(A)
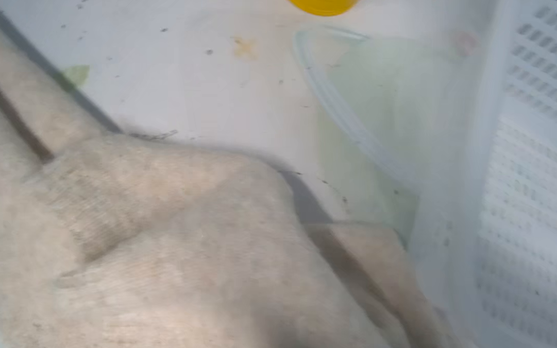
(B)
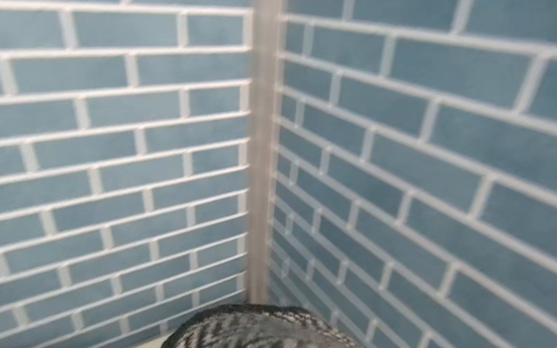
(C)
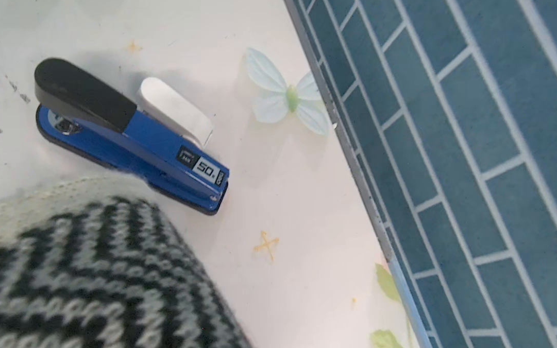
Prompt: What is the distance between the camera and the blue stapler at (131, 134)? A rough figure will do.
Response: It's about 25 cm away.

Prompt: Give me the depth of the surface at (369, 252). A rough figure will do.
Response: Around 35 cm.

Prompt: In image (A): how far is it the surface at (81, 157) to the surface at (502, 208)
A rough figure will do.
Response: I'd say 34 cm.

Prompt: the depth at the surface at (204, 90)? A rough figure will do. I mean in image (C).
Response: About 34 cm.

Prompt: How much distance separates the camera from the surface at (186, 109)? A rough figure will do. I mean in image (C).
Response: Roughly 29 cm from the viewpoint.

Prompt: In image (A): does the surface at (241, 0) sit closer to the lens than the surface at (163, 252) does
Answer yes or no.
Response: no

